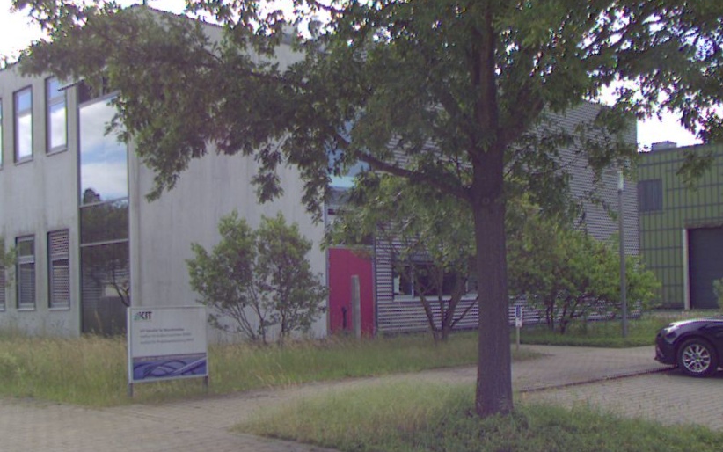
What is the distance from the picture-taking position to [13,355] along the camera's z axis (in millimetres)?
14696

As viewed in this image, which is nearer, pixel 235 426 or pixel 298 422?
pixel 298 422

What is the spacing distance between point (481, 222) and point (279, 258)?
9875 millimetres

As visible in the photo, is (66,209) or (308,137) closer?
(308,137)

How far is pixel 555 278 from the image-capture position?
75.0 ft

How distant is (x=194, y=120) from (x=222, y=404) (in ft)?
11.9

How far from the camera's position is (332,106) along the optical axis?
354 inches

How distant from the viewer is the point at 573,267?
22.9 metres

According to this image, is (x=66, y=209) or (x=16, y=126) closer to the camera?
(x=66, y=209)

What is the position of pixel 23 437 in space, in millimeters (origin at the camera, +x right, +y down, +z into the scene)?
(-3493, 2090, 8637)

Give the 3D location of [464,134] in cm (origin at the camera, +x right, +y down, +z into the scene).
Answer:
(104, -90, 922)

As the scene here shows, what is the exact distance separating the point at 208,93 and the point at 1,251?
15.3m

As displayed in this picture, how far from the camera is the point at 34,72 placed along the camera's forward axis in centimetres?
736

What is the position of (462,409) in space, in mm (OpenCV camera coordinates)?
(1013, 1814, 8988)

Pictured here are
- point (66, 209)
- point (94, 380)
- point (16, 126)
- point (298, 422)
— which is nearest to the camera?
point (298, 422)

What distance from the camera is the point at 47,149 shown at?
22.9m

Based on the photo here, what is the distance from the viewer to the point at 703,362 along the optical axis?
1471cm

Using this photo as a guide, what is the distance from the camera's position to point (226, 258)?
18536 millimetres

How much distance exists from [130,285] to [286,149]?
12377 mm

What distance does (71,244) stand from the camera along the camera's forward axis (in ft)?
71.5

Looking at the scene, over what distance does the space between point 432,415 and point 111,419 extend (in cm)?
374

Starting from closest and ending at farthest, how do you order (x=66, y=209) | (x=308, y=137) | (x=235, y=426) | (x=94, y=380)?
(x=235, y=426) < (x=308, y=137) < (x=94, y=380) < (x=66, y=209)

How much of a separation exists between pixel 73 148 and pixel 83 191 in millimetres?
1069
